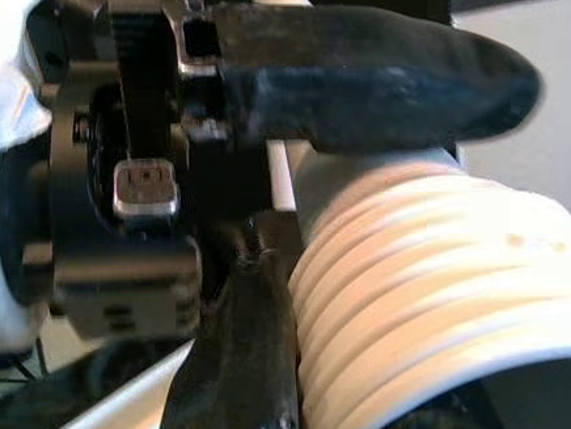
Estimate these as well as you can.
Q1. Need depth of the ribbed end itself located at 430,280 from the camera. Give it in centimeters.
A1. 6.1 cm

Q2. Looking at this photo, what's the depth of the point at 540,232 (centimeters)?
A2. 6.5 cm

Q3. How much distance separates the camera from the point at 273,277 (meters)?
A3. 0.076 m

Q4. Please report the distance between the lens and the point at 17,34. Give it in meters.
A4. 0.112 m

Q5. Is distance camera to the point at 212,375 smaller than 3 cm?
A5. no

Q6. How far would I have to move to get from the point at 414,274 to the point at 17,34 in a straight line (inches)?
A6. 3.9 in

